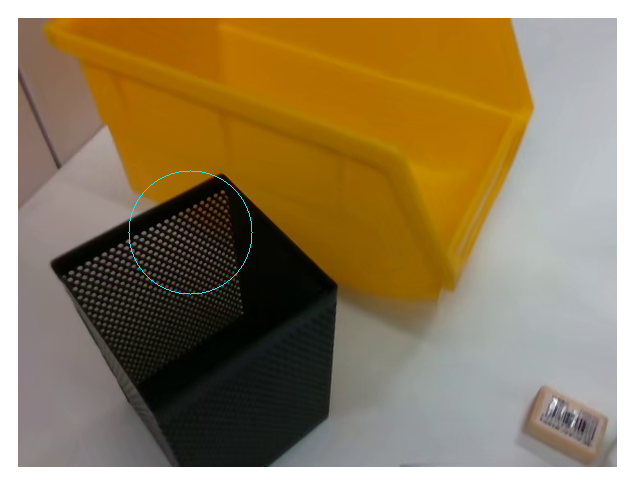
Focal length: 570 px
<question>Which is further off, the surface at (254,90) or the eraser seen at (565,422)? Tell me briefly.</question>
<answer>The surface at (254,90), I'd say.</answer>
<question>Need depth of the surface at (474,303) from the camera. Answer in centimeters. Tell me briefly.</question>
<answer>Looks like 32.0 cm.</answer>
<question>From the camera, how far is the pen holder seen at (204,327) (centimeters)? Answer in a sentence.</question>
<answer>The camera is 28.4 cm from the pen holder seen at (204,327).</answer>
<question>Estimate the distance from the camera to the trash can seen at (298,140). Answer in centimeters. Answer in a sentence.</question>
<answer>It's roughly 24.8 cm from the lens.</answer>
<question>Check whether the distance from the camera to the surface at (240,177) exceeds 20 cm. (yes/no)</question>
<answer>Yes</answer>
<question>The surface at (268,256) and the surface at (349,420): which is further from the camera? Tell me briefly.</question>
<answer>The surface at (349,420).</answer>
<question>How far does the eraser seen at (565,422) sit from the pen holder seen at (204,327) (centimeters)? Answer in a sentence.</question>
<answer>I'd say 17.5 cm.</answer>
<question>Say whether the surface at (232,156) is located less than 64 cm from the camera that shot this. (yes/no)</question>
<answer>Yes</answer>
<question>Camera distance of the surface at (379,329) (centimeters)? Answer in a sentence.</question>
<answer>It's about 30.8 cm away.</answer>
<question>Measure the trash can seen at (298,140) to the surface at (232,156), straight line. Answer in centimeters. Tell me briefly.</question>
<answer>4.7 cm or so.</answer>
